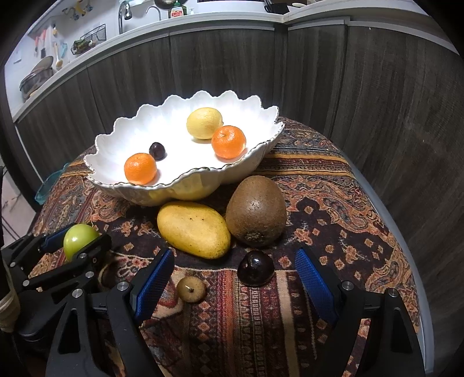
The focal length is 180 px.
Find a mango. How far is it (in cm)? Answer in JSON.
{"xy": [194, 228], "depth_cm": 14.4}
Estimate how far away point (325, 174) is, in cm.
23.2
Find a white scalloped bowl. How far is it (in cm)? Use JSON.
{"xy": [190, 172], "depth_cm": 13.0}
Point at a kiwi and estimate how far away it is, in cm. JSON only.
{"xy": [257, 211], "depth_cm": 13.4}
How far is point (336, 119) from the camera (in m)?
0.355
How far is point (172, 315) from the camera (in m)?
0.118
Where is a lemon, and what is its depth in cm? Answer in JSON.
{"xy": [203, 121], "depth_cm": 25.3}
